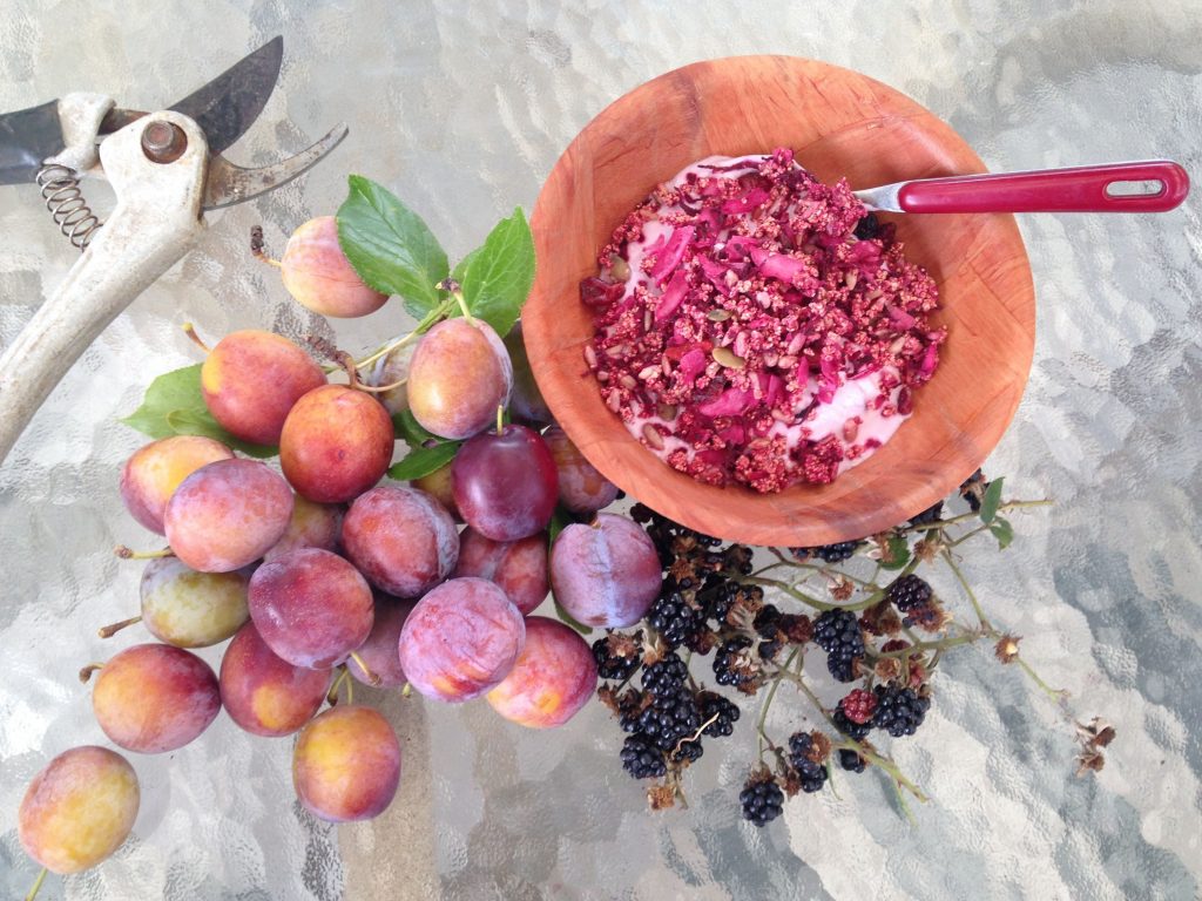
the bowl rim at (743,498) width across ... 0.154 metres
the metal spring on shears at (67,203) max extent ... 0.029 metres
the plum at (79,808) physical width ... 0.040 metres
